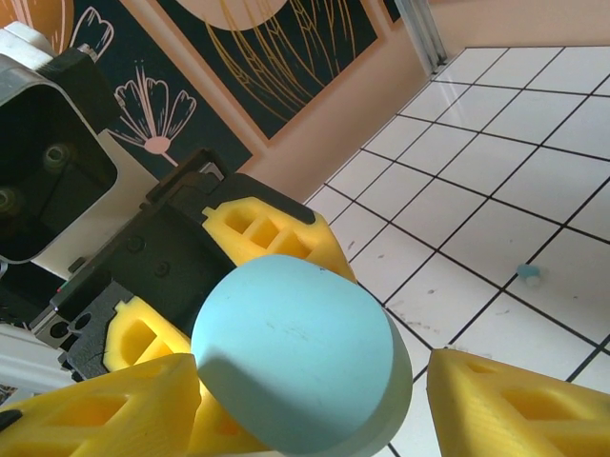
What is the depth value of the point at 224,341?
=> 0.088 m
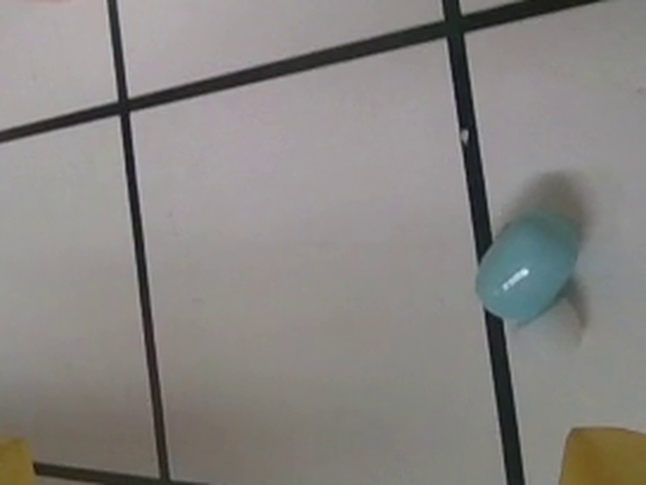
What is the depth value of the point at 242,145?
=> 0.222 m
